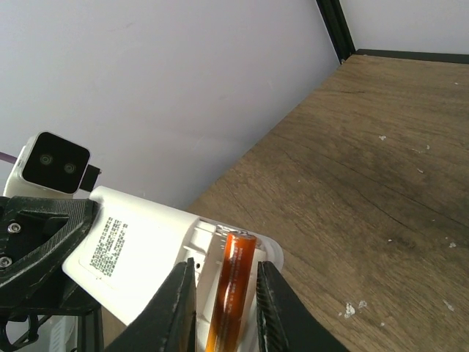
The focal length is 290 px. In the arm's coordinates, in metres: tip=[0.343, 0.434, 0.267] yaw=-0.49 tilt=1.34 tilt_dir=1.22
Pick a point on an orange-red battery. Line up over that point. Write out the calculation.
Orange-red battery: at (239, 247)
Where the gripper would land: (237, 279)
Gap right in the image ≈ 0.004 m
Gap up in the image ≈ 0.007 m
Image right, in the arm's axes = (cos(yaw), sin(yaw)) = (cos(-0.49), sin(-0.49)) = (0.882, -0.471)
Image up, in the arm's axes = (-sin(yaw), cos(yaw)) = (0.471, 0.882)
Move = gap right × image right + gap up × image up = 0.004 × (0.882, -0.471) + 0.007 × (0.471, 0.882) = (0.007, 0.004) m
Target = tip + move = (0.343, 0.434) + (0.007, 0.004) = (0.350, 0.438) m
Distance to move = √(0.007² + 0.004²) = 0.008 m
Lined up before moving (within 0.02 m)? 0.008 < 0.02, so yes
